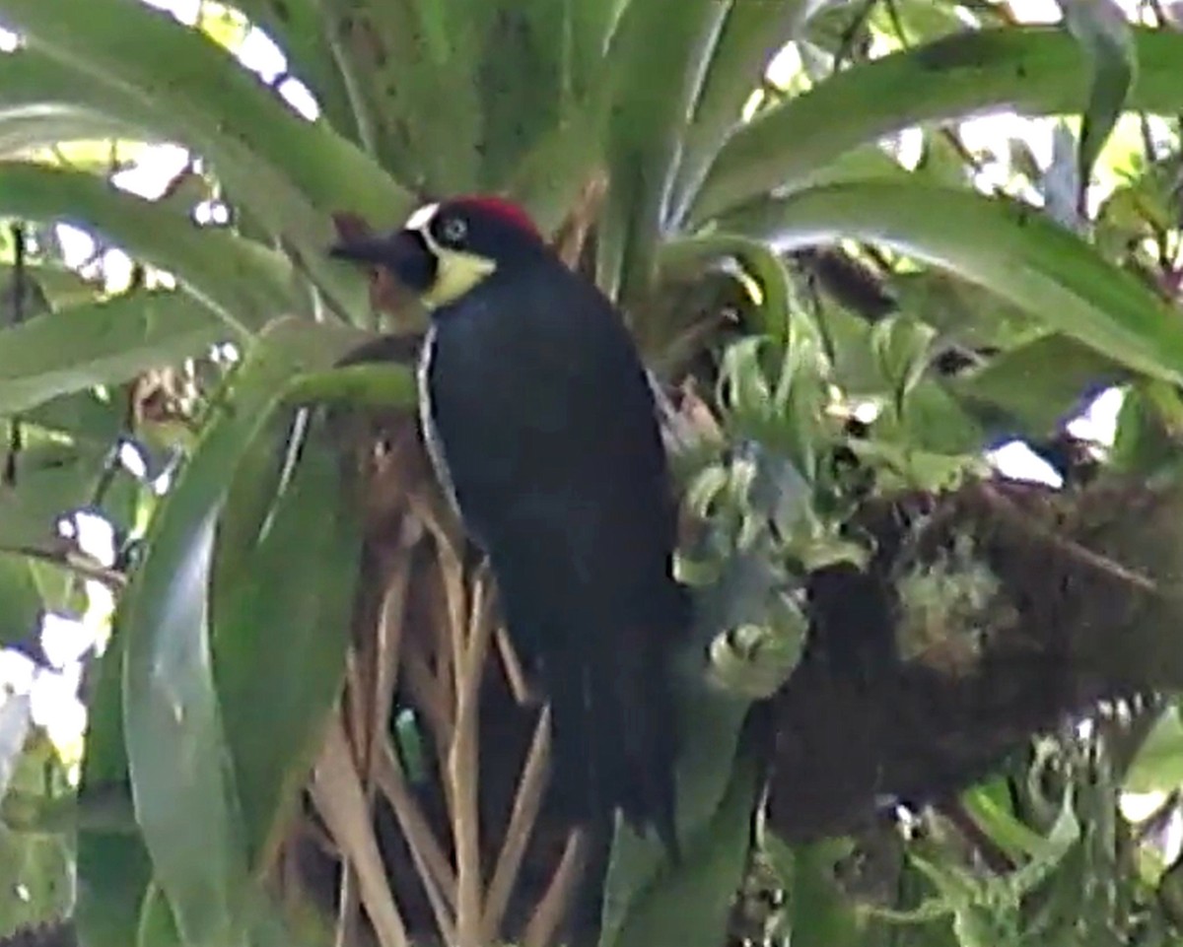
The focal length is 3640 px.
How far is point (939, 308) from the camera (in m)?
1.176
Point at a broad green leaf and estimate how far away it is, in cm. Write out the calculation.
Pixel: (285, 639)
Opposite edges: (249, 865), (320, 422)
Size in the image = √((320 − 249)² + (865 − 422)²) = 449 px
Actual size ≈ 13.1 cm
Depth = focal length × actual size ÷ size in the image = 3640 × 13.1 ÷ 449 = 106.2 cm
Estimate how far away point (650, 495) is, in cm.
103.3
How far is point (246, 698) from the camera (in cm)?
105.1
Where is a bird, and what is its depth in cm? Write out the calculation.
Pixel: (556, 489)
Opposite edges: (466, 200), (669, 857)
Size in the image = √((669 − 466)² + (857 − 200)²) = 688 px
Actual size ≈ 19.5 cm
Depth = focal length × actual size ÷ size in the image = 3640 × 19.5 ÷ 688 = 103.2 cm
